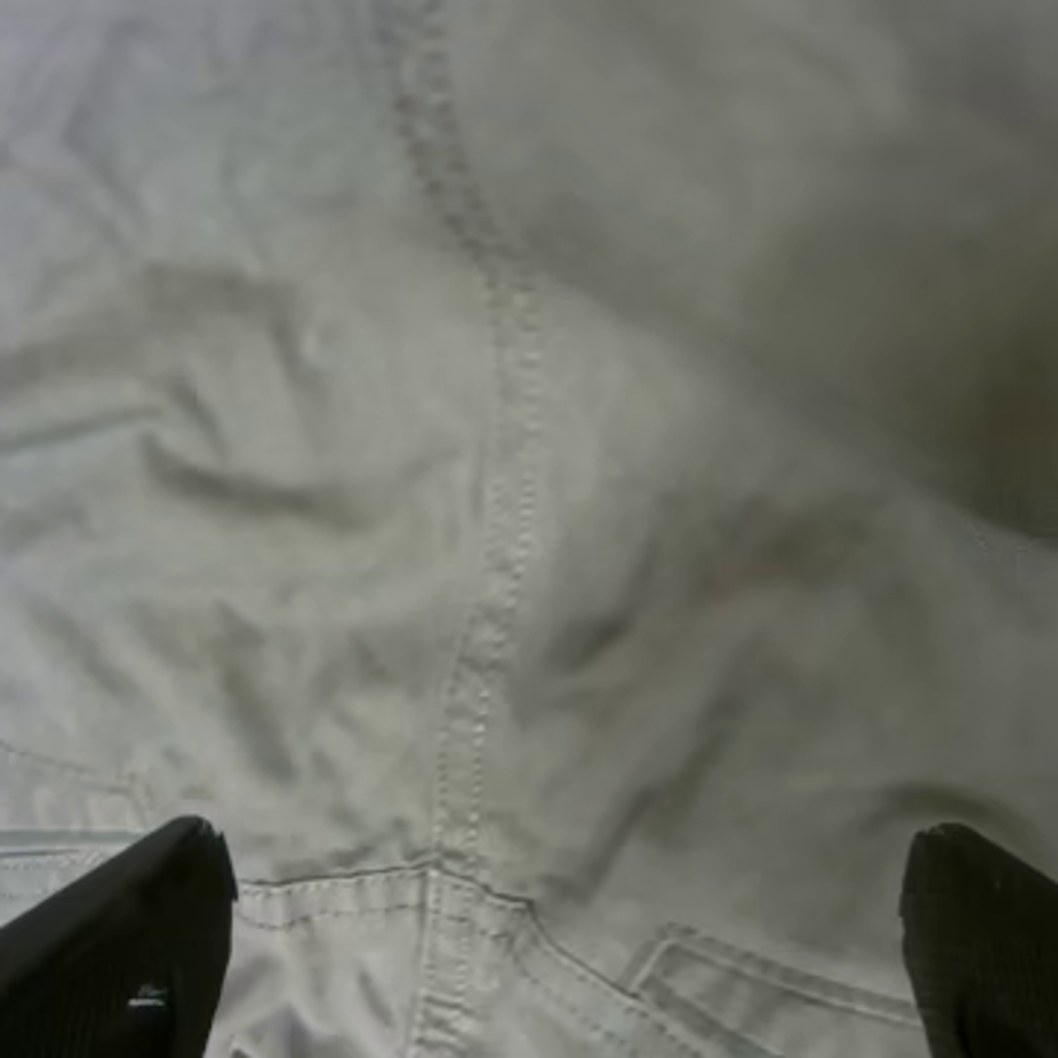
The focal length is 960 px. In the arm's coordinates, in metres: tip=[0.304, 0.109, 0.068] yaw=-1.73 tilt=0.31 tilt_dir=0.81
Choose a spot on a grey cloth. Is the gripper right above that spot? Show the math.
Grey cloth: pixel (583, 454)
Where the gripper would land: (680, 619)
Offset right in the image: about -0.018 m
Offset up in the image: about 0.029 m
Image right, in the arm's axes = (cos(yaw), sin(yaw)) = (cos(-1.73), sin(-1.73)) = (-0.159, -0.987)
Image up, in the arm's axes = (-sin(yaw), cos(yaw)) = (0.987, -0.159)
Move = offset right * image right + offset up * image up = -0.018 * (-0.159, -0.987) + 0.029 * (0.987, -0.159) = (0.031, 0.013) m
Goal = tip + move = (0.304, 0.109) + (0.031, 0.013) = (0.335, 0.122) m
Length of the move = sqrt(0.031^2 + 0.013^2) = 0.034 m
Lined up (within 0.02 m)? 0.034 >= 0.02, so no
